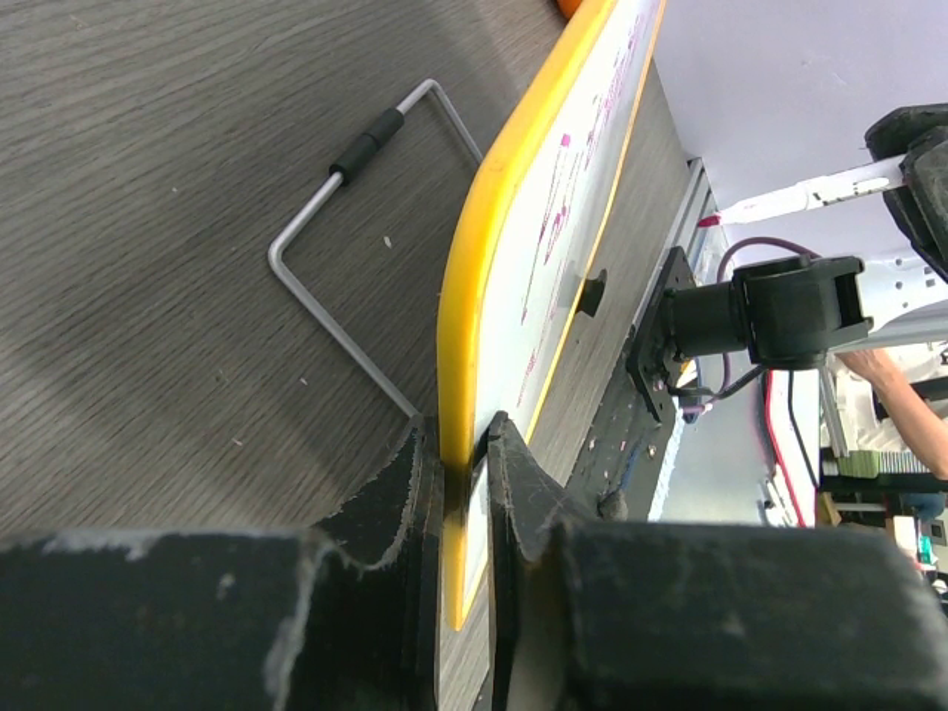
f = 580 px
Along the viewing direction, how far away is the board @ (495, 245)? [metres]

0.086

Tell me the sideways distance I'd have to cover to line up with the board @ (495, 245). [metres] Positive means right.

0.006

